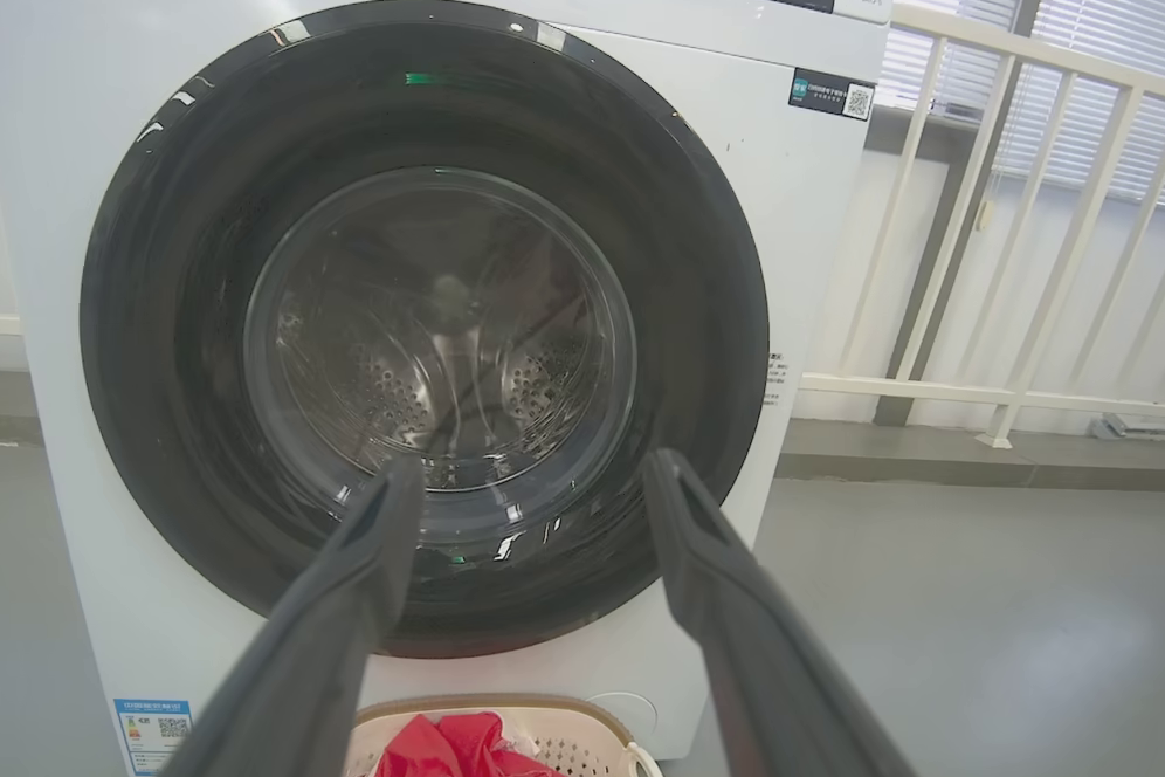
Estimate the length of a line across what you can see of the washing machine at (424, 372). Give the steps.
Physical span ≈ 59.4 cm
Opposite edges: (30, 372), (799, 372)
Span in the image = 799 - 30 = 769 px
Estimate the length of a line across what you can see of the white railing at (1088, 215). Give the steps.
Physical span ≈ 89.9 cm
Opposite edges: (1040, 407), (1126, 68)
Span in the image = √((1126 - 1040)² + (407 - 68)²) = 350 px
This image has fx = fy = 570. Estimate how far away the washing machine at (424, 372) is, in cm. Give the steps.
Distance = focal length · physical span / span in the image = 570 · 59.4 / 769 = 44.0 cm
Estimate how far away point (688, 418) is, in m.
0.474
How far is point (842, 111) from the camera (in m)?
0.419
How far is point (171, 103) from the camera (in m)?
0.341
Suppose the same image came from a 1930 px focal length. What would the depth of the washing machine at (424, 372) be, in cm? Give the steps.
Distance = focal length · physical span / span in the image = 1930 · 59.4 / 769 = 149.1 cm
